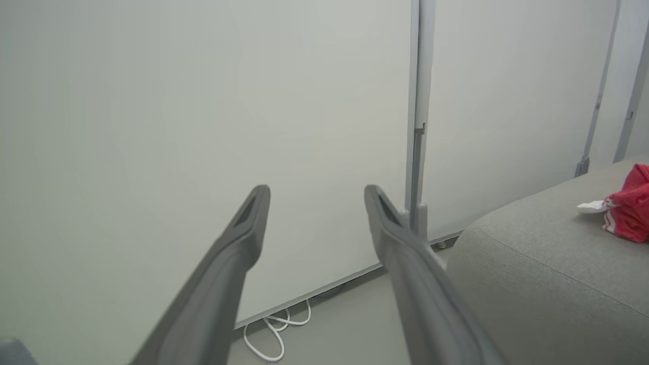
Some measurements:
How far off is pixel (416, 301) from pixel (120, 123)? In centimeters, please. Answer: 54.2
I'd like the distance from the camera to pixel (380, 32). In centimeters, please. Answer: 58.8
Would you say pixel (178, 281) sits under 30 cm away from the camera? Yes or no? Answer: No.
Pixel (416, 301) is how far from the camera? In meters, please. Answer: 0.060
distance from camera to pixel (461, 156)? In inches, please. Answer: 32.8
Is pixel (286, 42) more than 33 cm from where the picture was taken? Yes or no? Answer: Yes.
